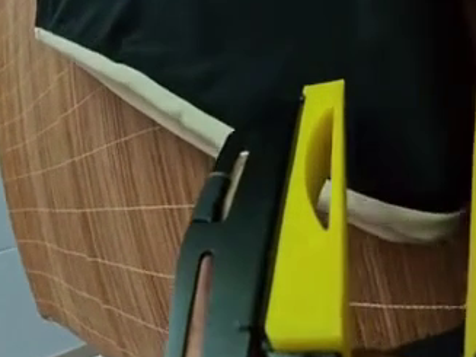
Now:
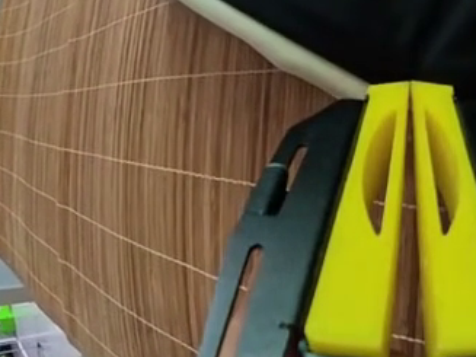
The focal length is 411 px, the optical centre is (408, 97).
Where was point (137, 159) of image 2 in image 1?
[136, 204]
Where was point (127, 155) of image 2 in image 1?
[128, 202]
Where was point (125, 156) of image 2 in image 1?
[127, 204]
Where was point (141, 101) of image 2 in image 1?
[126, 156]
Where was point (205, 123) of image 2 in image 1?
[174, 163]
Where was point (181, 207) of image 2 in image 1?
[176, 234]
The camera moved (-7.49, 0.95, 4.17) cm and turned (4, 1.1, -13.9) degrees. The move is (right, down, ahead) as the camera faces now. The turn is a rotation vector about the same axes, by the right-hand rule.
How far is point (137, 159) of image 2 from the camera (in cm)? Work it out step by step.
In image 1: (136, 204)
Lens distortion: too large to triangulate
Estimated depth ~ 31.2 cm
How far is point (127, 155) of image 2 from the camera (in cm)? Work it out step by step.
In image 1: (128, 202)
Lens distortion: too large to triangulate
Estimated depth ~ 32.2 cm
